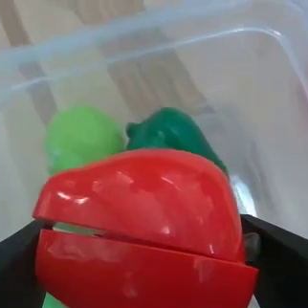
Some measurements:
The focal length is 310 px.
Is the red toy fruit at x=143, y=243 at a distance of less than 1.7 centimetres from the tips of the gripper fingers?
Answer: no
